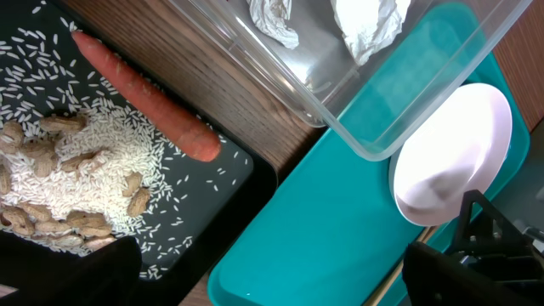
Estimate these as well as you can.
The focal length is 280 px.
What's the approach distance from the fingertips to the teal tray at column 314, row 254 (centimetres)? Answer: 18.1 cm
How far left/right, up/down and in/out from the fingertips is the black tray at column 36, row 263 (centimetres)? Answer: left: 19.6 cm, down: 11.0 cm, forward: 9.3 cm
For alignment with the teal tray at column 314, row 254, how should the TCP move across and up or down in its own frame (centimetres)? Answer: right: 5.2 cm, down: 19.0 cm
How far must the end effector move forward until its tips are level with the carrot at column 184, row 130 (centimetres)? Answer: 12.7 cm
